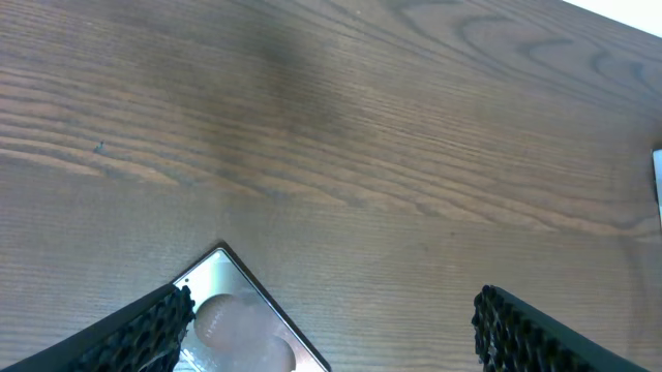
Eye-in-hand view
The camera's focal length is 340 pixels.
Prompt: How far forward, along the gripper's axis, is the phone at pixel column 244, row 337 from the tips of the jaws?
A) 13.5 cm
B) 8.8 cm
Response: A

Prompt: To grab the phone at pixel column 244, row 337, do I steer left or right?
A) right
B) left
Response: B

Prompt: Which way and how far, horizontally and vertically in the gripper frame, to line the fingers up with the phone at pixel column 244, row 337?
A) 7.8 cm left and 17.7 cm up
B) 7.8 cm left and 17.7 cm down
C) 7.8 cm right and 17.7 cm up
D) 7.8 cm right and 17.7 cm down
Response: B

